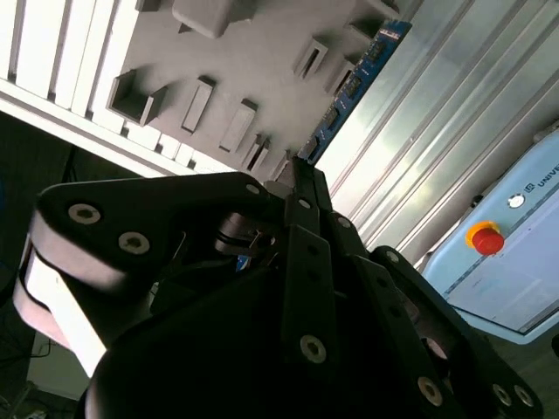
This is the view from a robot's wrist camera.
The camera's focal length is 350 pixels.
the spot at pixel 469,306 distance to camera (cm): 44.6
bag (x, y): Not in frame.
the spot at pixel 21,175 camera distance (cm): 133.3
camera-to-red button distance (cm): 36.4
